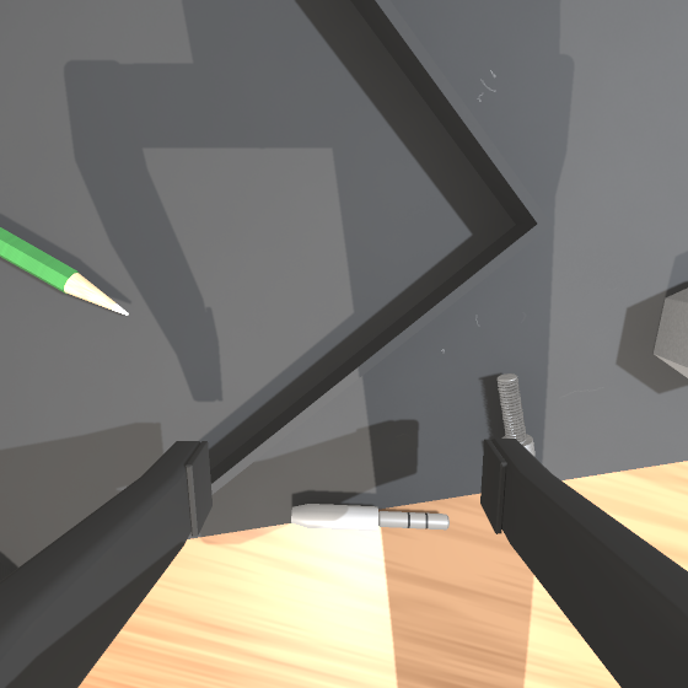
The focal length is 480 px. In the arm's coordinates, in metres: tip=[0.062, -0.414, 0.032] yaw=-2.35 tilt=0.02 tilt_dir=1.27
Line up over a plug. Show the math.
Plug: pixel (363, 517)
Where the gripper would land: (347, 427)
Offset right in the image ≈ 0.007 m
Offset up in the image ≈ -0.037 m
Image right, in the arm's axes = (cos(yaw), sin(yaw)) = (cos(-2.35), sin(-2.35)) = (-0.703, -0.711)
Image up, in the arm's axes = (-sin(yaw), cos(yaw)) = (0.711, -0.703)
Move = offset right * image right + offset up * image up = 0.007 * (-0.703, -0.711) + (-0.037) * (0.711, -0.703) = (-0.031, 0.021) m
New position = tip + move = (0.062, -0.414) + (-0.031, 0.021) = (0.031, -0.393) m
Distance to move = sqrt((-0.031)^2 + 0.021^2) = 0.037 m
Lined up before moving (within 0.02 m)? 0.037 >= 0.02, so no
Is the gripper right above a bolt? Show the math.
Bolt: pixel (514, 410)
Where the gripper would land: (347, 427)
Offset right in the image ≈ 0.065 m
Offset up in the image ≈ 0.011 m
Image right, in the arm's axes = (cos(yaw), sin(yaw)) = (cos(-2.35), sin(-2.35)) = (-0.703, -0.711)
Image up, in the arm's axes = (-sin(yaw), cos(yaw)) = (0.711, -0.703)
Move = offset right * image right + offset up * image up = 0.065 * (-0.703, -0.711) + 0.011 * (0.711, -0.703) = (-0.038, -0.054) m
New position = tip + move = (0.062, -0.414) + (-0.038, -0.054) = (0.024, -0.468) m
Distance to move = sqrt((-0.038)^2 + (-0.054)^2) = 0.066 m
Lined up (within 0.02 m)? 0.066 >= 0.02, so no
